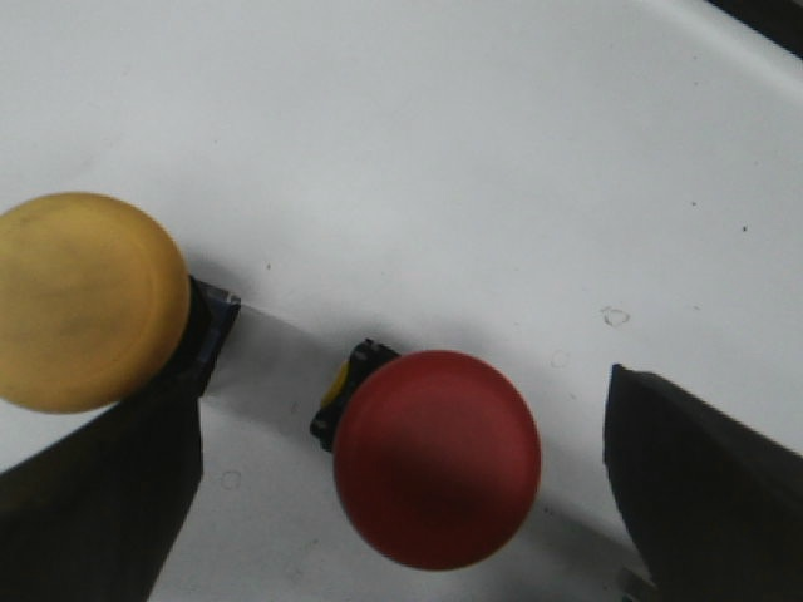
Reading the picture as a north-up map, is the yellow button at pixel (93, 275) further south than the domed red button at pixel (439, 450)?
A: yes B: no
B
To drag the yellow button at pixel (93, 275) toward the middle of the image, which side of it do you hold, right or left?
A: right B: left
A
Turn the picture a full 360 degrees. Is the yellow button at pixel (93, 275) now to the left or right of the domed red button at pixel (439, 450)?
A: right B: left
B
